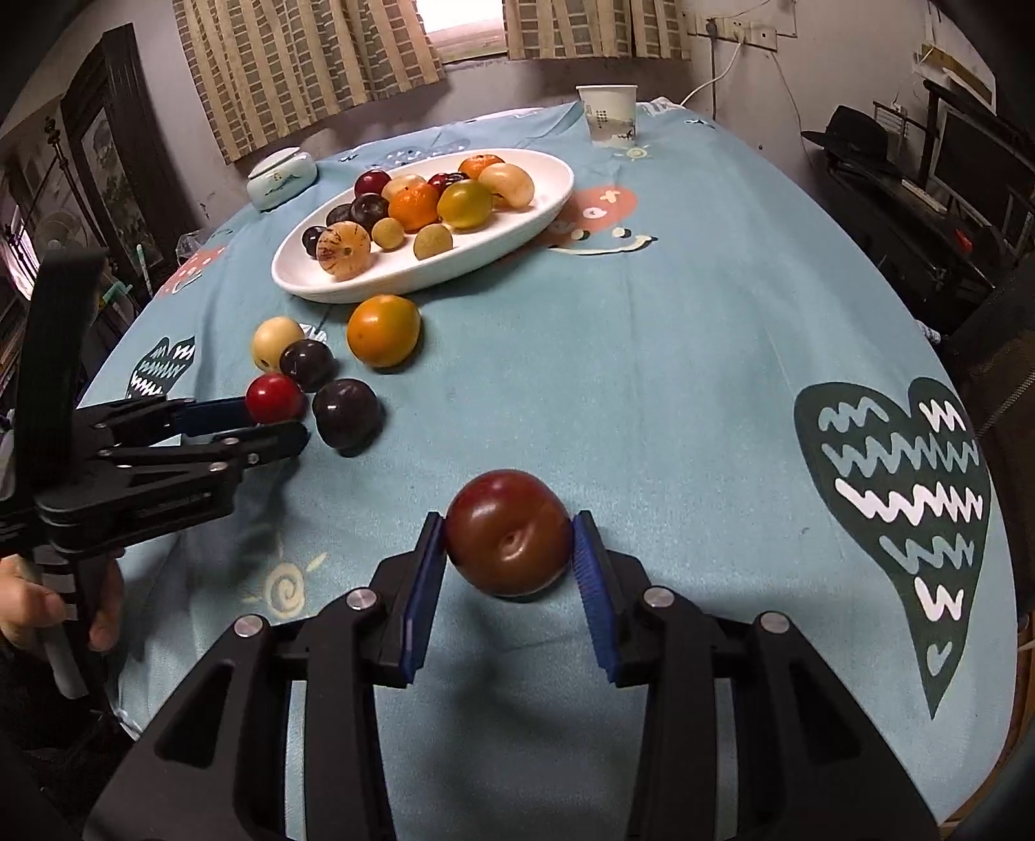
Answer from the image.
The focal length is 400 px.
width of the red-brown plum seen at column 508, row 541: 4 centimeters
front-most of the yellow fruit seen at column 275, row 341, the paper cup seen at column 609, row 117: The yellow fruit
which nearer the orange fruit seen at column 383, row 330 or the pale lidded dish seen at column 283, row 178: The orange fruit
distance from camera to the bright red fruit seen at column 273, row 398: 18 centimeters
